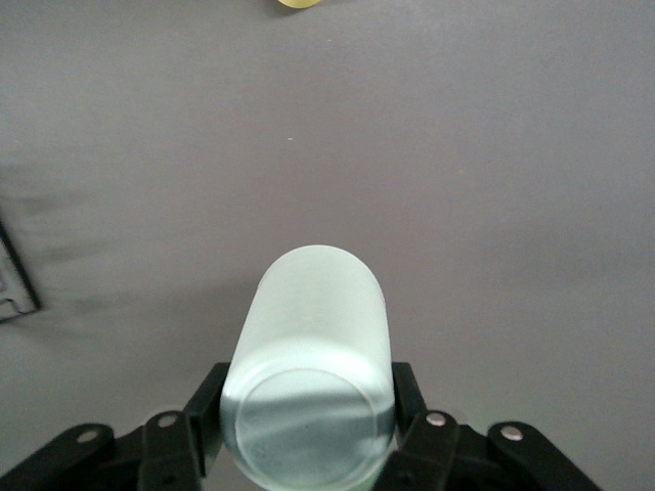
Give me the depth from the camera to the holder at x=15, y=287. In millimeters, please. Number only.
526
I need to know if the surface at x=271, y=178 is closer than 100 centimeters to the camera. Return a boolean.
true
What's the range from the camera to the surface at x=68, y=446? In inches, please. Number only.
4.0
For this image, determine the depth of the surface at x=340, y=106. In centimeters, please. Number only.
47.1
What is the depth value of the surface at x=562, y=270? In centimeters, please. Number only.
53.3
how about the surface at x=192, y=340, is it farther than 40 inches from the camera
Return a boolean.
false
